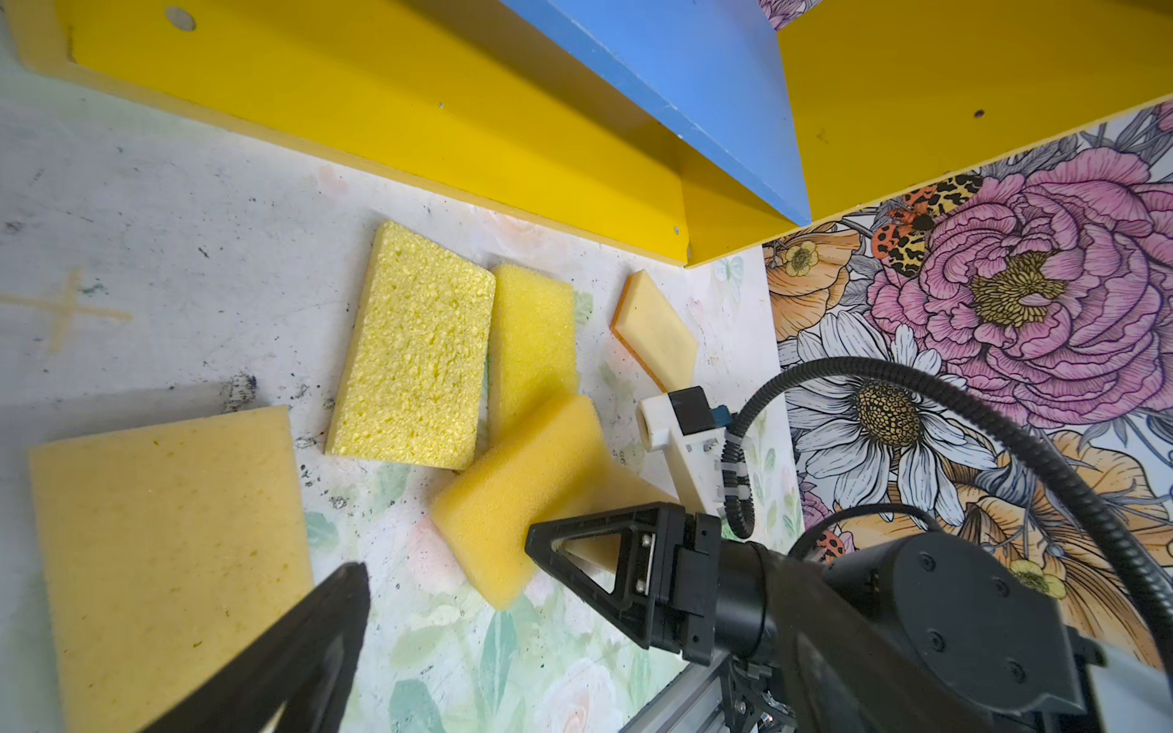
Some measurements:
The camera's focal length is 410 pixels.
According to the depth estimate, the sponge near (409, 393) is 223 mm from the camera.
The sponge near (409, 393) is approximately 75 mm in width.
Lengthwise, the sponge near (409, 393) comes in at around 118 mm.
